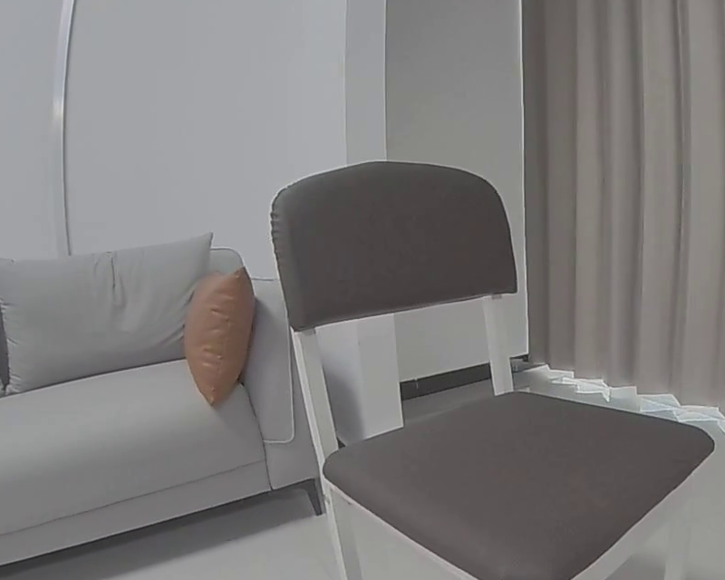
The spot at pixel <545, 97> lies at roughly 220.1 centimeters from the camera.
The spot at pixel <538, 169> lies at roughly 227.0 centimeters from the camera.
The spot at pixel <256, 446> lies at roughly 112.9 centimeters from the camera.
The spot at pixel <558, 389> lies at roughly 203.6 centimeters from the camera.
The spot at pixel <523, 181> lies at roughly 235.8 centimeters from the camera.
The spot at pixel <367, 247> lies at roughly 62.4 centimeters from the camera.
